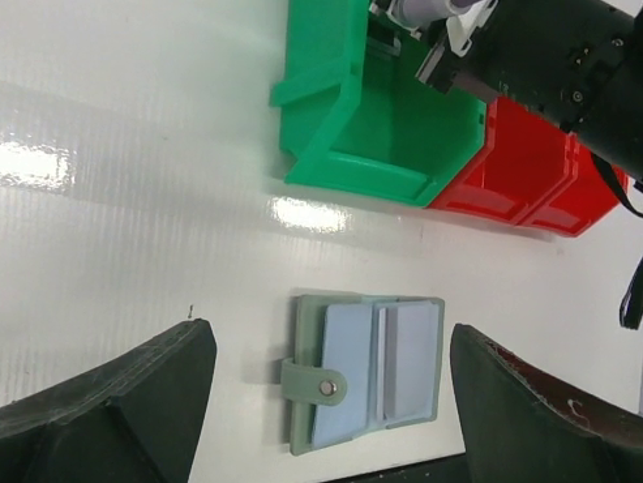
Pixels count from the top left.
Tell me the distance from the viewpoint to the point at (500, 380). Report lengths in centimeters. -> 9.5
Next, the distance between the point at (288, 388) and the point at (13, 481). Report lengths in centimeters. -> 25.4
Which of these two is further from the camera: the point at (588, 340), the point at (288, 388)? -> point at (588, 340)
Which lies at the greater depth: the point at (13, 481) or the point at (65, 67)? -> point at (65, 67)
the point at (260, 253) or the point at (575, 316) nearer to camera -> point at (260, 253)
